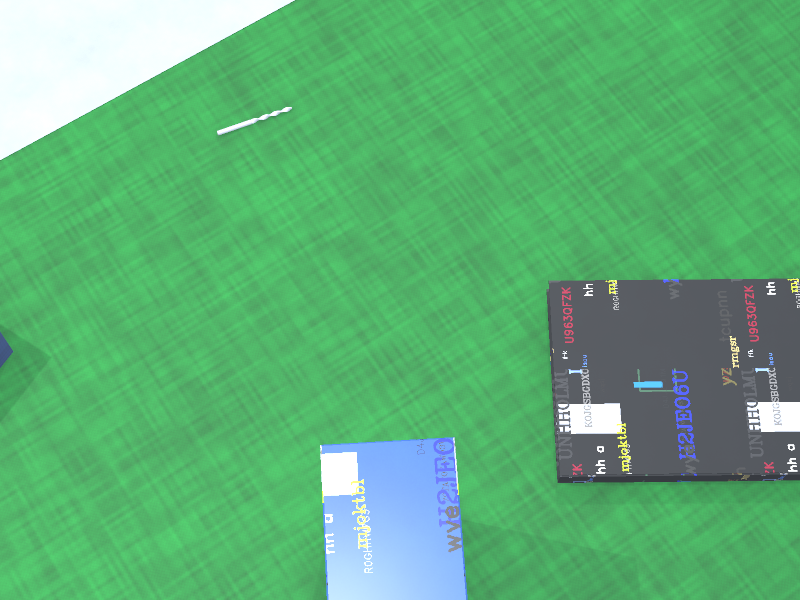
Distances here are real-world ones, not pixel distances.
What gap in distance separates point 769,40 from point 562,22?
0.476 ft

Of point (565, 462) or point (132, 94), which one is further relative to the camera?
point (132, 94)

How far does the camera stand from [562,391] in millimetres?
906

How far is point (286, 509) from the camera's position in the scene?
0.890 meters

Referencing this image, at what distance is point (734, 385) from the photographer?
0.909 m

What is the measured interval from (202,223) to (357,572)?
12.89 inches

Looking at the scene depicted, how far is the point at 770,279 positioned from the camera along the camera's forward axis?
36.89 inches

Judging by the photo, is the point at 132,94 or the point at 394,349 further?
the point at 132,94

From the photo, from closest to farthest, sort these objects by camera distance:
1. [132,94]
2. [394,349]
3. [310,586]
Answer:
[310,586] < [394,349] < [132,94]

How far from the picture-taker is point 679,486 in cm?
89.8

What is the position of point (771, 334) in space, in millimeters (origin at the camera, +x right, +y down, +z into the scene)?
(234, 22, 922)

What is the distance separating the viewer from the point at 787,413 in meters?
0.902

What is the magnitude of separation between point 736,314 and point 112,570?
0.418 metres

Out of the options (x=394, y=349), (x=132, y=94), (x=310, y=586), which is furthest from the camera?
(x=132, y=94)

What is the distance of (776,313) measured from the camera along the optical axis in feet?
3.044

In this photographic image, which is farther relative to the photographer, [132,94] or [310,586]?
[132,94]

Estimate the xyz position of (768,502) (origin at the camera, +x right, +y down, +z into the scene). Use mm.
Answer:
(226, 124, 895)

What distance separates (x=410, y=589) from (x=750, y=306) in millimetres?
335

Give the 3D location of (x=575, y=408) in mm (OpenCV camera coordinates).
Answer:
(108, 67, 902)

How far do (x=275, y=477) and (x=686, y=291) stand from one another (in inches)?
11.24

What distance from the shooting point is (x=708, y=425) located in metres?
0.898

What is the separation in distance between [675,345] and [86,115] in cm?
42.3

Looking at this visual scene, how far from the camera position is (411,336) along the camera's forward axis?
0.935m
